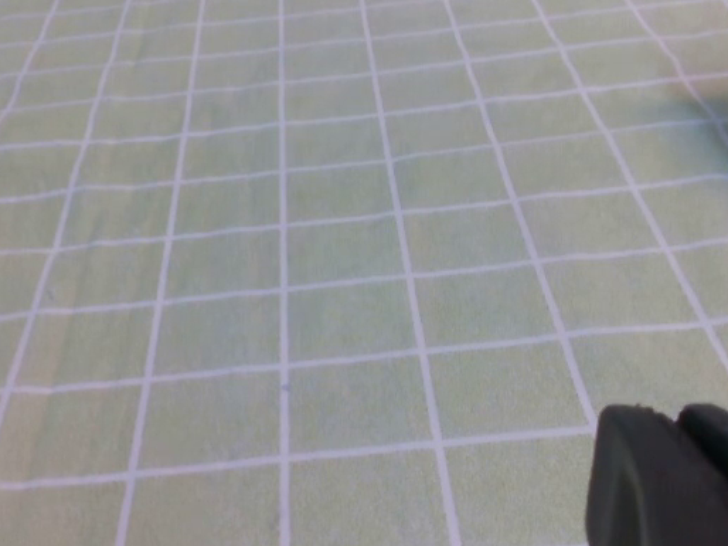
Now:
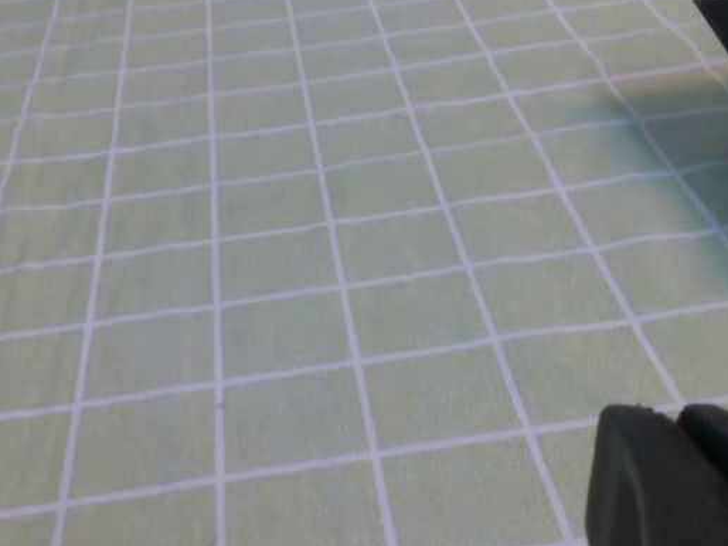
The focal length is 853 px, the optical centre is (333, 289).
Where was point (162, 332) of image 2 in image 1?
[229, 313]
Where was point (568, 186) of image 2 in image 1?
[642, 185]
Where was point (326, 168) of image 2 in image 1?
[394, 158]
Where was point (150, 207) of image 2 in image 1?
[220, 191]
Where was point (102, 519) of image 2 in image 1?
[169, 491]
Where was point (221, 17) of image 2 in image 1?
[293, 6]
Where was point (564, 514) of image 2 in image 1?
hidden
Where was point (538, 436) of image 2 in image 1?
hidden
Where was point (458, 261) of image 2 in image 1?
[526, 256]
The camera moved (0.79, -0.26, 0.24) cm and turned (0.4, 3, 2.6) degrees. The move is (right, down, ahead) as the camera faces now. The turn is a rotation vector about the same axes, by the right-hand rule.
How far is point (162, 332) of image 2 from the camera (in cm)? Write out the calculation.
Match in image 1: (229, 313)
Lens distortion: small
With the camera's turn undone = (229, 313) rotated by (-0.4, -3, -2.6) degrees = (185, 325)
Shift in x = 185 - 162 = 23 px
Pixels from centre = 185 - 333 = -148 px
Depth = (focal length × move right - pixels from centre × move ahead) / shift = (853 × 0.79 - (-148) × 0.24) / 23 = (673.87 - (-35.52)) / 23 = 709.39 / 23 = 30.8 cm
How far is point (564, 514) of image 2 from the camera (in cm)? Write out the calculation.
Match in image 1: hidden, so can't triangulate
Depth ≈ 24.3 cm
